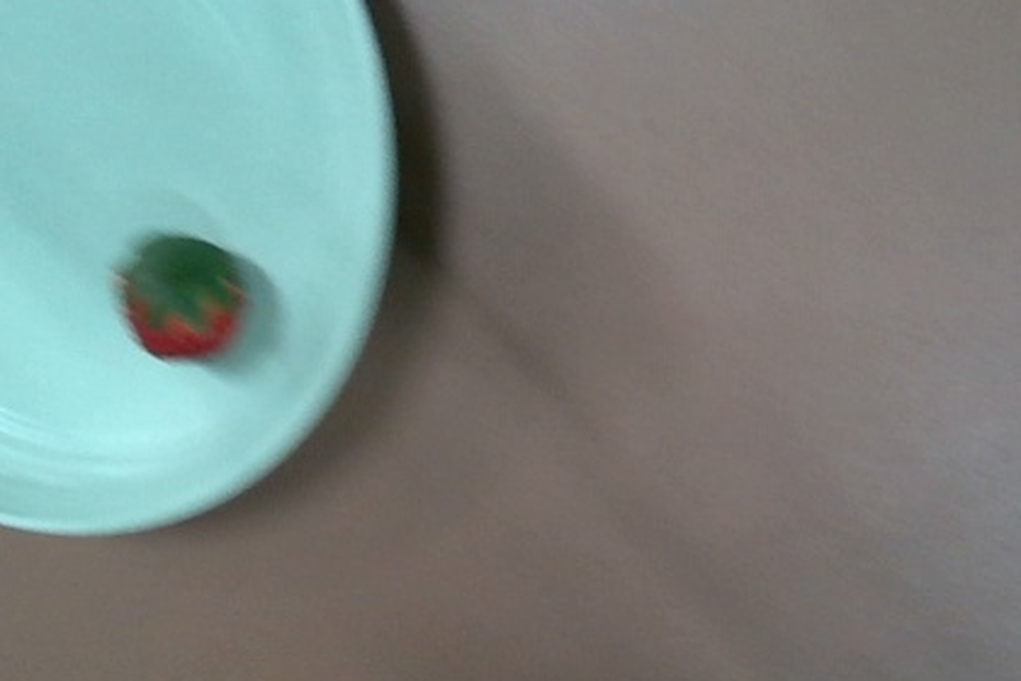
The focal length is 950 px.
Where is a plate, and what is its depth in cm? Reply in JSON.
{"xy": [96, 52], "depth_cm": 24.4}
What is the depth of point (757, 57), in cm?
22.6
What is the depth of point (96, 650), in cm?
30.1
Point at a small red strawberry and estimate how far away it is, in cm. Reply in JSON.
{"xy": [181, 283], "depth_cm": 23.4}
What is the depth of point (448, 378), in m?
0.259
